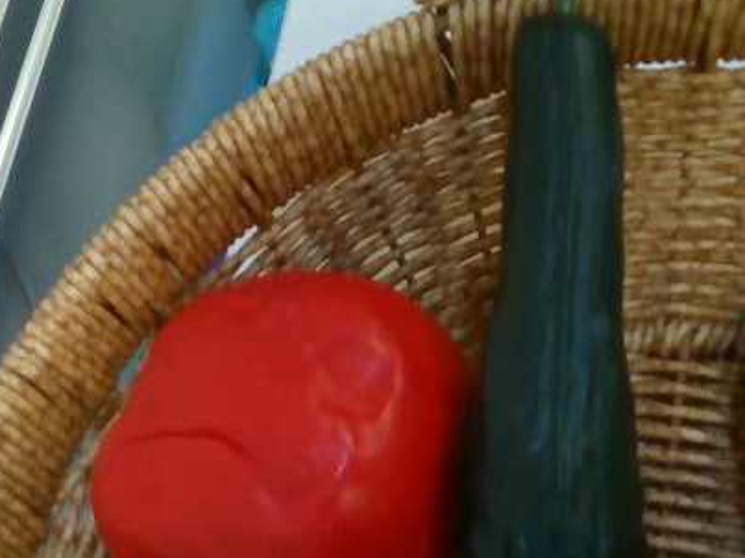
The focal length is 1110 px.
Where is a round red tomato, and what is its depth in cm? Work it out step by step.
Position in the image: (276, 457)
Edges: (100, 450), (452, 483)
Apparent size = √((452 - 100)² + (483 - 450)²) = 354 px
Actual size ≈ 6.5 cm
Distance = focal length · actual size / apparent size = 1110 · 6.5 / 354 = 20.4 cm
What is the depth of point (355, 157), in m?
0.23
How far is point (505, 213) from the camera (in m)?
0.21
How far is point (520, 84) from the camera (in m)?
0.21
